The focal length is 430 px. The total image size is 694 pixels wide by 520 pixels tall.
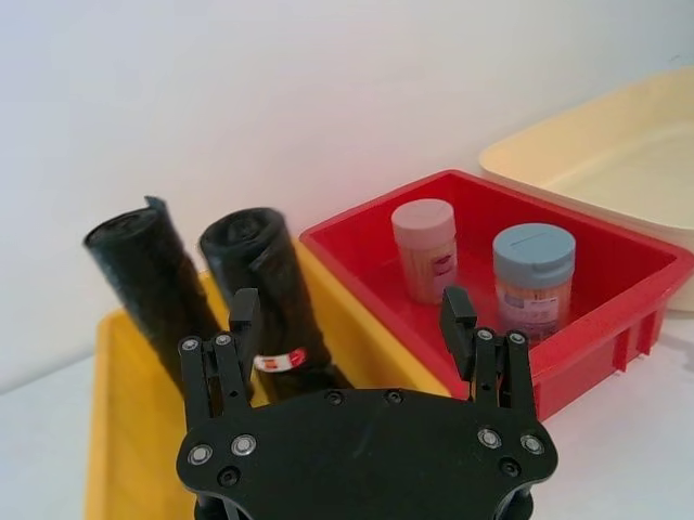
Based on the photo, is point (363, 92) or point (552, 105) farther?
point (552, 105)

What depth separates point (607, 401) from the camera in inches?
11.30

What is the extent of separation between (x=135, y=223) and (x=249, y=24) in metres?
0.217

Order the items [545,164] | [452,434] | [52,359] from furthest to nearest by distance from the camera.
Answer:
[545,164]
[52,359]
[452,434]

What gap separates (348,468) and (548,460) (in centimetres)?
4.9

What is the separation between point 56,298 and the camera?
38.4 centimetres

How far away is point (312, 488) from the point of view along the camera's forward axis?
0.097m

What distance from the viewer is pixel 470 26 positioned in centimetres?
47.9

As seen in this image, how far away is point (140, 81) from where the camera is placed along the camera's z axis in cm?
34.1

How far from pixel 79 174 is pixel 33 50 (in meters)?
0.092

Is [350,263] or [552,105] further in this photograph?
[552,105]

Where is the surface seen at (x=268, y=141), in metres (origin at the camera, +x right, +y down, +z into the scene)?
(-0.075, -0.117, 0.413)

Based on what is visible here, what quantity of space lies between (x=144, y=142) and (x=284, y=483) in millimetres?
342

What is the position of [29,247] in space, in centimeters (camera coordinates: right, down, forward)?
(-26.6, -1.2, 35.6)

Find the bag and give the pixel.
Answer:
(265, 287)

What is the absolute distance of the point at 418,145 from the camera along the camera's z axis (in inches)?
19.80

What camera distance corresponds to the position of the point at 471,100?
1.703 ft

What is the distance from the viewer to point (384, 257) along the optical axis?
469 mm
